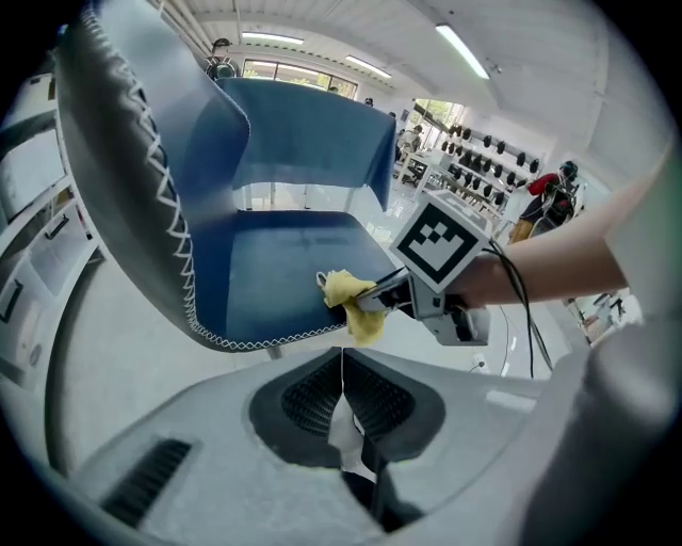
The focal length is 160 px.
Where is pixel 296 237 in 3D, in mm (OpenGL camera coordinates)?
(-110, 81, -377)

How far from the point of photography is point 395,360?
0.084 metres

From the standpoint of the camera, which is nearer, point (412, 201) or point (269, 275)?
point (269, 275)

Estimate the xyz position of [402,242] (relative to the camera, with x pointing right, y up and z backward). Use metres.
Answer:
(0.057, 0.027, -0.145)

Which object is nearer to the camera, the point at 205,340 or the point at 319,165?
the point at 205,340

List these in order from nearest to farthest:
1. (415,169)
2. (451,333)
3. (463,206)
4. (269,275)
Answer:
(463,206)
(451,333)
(269,275)
(415,169)

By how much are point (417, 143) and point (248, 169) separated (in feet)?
16.849

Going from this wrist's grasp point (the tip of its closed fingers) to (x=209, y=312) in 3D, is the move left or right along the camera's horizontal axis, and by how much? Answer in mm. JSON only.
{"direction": "left", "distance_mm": 167}

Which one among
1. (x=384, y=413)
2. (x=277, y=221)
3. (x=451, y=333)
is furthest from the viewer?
(x=277, y=221)

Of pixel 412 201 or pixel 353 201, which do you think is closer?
pixel 353 201

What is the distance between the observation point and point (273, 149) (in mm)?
413

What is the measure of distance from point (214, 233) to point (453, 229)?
30.9 cm

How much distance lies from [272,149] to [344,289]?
492 mm

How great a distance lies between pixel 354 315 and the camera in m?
0.255

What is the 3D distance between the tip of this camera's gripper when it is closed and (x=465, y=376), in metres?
0.073

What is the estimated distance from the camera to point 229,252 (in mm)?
277

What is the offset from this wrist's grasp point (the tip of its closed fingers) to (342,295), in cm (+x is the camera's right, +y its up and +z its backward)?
(-0.7, 1.3, -14.5)

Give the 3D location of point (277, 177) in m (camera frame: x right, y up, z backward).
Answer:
(-0.224, 0.324, -0.492)

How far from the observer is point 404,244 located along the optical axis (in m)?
0.144

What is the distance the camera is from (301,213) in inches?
18.22

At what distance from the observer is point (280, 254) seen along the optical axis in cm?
32.3

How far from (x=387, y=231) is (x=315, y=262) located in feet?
4.322

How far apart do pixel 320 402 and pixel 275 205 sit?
5.024 ft

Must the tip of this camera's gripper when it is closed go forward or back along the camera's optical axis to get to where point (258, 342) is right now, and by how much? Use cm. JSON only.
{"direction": "forward", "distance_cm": 8.8}

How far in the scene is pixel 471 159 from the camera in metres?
2.398

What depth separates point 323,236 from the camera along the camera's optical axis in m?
0.410

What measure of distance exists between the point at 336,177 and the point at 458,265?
60.1cm
